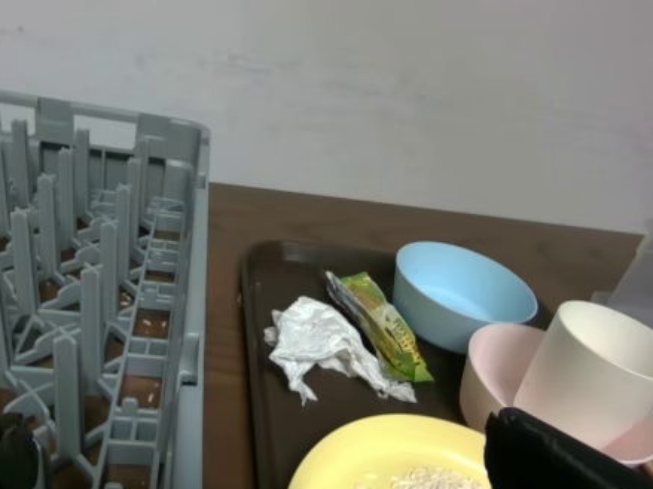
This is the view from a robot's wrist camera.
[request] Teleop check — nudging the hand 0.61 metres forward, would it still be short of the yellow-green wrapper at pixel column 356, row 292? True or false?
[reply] false
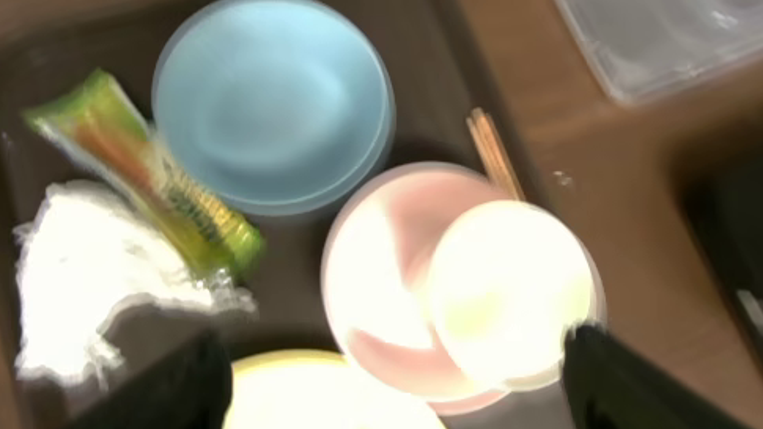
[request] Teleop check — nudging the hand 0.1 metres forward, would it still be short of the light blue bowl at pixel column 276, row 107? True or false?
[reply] true
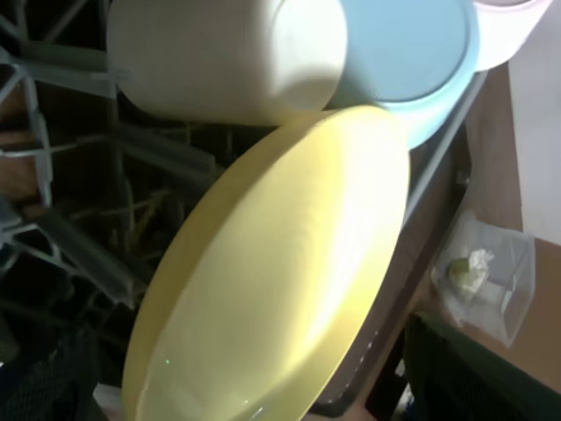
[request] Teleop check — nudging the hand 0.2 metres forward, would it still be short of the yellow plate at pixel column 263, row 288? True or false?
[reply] false
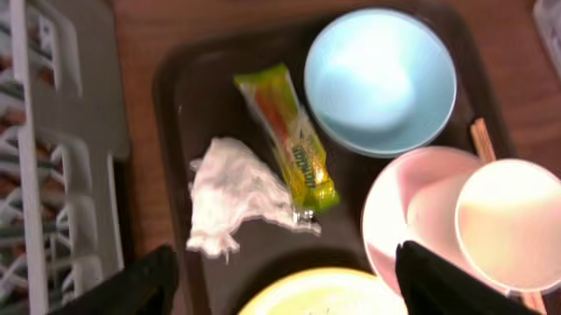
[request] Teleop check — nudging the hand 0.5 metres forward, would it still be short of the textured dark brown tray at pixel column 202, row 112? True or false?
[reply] false
